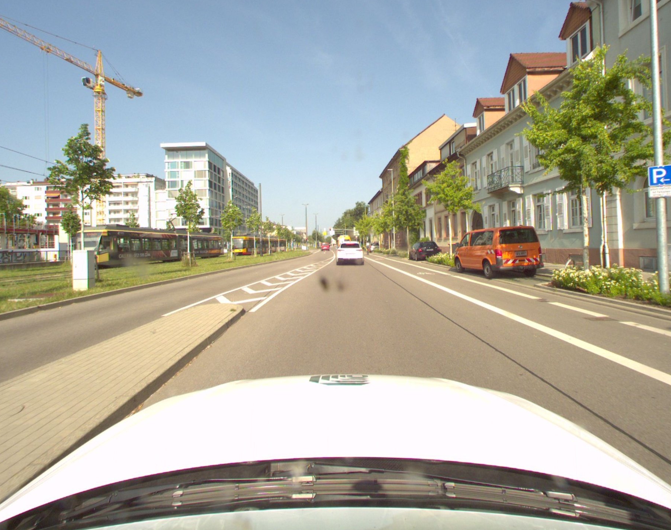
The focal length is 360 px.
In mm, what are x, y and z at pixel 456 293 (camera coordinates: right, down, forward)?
(3649, 828, 10945)

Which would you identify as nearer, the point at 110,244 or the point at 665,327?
the point at 665,327

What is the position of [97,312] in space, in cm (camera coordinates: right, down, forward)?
(-552, 107, 837)

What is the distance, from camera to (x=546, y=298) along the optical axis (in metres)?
9.80

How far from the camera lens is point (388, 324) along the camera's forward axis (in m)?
6.83

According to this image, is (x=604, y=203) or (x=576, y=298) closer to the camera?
(x=576, y=298)

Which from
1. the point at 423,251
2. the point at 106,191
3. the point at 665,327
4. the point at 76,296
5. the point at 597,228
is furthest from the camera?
the point at 423,251

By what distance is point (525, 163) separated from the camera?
19820mm

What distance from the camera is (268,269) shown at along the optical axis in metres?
22.7

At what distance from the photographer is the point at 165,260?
36484 millimetres

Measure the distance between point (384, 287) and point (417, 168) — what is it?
42.6 metres

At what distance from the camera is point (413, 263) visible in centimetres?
2788

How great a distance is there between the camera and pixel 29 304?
9.00 meters

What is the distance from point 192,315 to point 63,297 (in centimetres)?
505

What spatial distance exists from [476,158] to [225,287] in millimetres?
21575

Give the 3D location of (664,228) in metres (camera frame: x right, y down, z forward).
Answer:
(10.99, -1.22, 12.02)

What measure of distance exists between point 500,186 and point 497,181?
48cm

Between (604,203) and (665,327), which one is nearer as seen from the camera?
(665,327)

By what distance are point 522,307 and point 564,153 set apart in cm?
442

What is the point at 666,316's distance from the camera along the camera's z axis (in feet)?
22.9

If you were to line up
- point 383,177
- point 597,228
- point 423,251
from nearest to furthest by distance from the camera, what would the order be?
1. point 597,228
2. point 423,251
3. point 383,177

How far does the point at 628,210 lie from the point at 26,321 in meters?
18.7

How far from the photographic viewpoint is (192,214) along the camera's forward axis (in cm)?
2293
